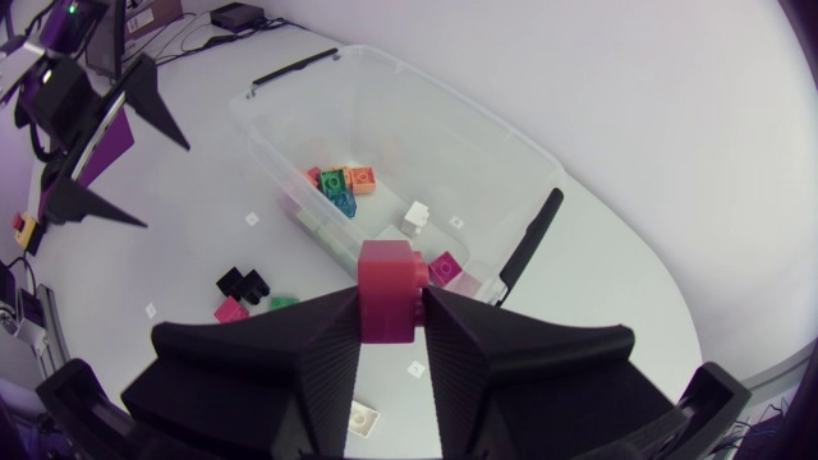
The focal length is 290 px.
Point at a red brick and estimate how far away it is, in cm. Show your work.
Pixel: (387, 293)
Edges: (357, 291), (421, 291)
Span in the image = 421 - 357 = 64 px
Physical span ≈ 2.2 cm
Depth = focal length · physical span / span in the image = 290 · 2.2 / 64 = 10.0 cm
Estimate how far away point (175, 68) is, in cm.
56.2
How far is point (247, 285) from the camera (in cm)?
27.9
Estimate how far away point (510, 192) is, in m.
0.282
